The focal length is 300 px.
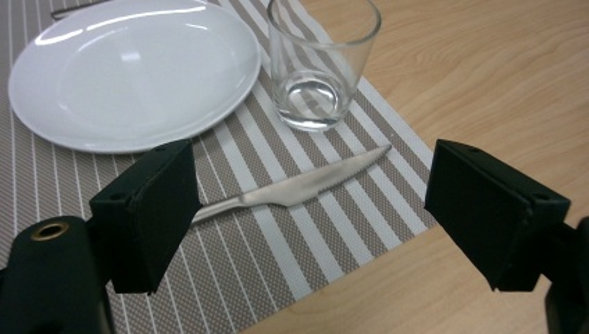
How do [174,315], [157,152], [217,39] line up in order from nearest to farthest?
[157,152], [174,315], [217,39]

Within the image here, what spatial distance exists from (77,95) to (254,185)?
6.85 inches

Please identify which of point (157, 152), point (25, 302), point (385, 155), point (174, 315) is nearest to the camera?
point (25, 302)

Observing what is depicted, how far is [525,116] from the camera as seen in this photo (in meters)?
0.271

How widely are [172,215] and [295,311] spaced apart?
118mm

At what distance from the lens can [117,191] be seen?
0.070 meters

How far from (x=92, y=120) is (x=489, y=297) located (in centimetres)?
30.8

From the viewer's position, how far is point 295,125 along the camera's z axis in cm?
24.1

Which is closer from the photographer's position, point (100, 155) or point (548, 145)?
point (100, 155)

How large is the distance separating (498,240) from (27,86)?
0.323 metres

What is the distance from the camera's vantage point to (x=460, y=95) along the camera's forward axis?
282 millimetres

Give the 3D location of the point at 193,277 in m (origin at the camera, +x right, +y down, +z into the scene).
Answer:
(-0.060, 0.067, 0.180)

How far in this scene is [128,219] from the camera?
68mm

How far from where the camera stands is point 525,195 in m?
0.068

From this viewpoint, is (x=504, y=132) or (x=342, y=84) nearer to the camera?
(x=342, y=84)

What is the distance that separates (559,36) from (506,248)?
1.354 ft

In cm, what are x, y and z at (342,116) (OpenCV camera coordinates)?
(3.9, -4.0, 24.0)

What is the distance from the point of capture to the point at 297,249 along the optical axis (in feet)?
0.631

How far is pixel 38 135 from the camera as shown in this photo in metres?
0.230

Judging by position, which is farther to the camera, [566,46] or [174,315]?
[566,46]

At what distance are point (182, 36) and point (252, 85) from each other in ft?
0.371

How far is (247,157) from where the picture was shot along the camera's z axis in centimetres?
22.9

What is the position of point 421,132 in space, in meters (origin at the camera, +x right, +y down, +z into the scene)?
(0.108, -0.028, 0.253)
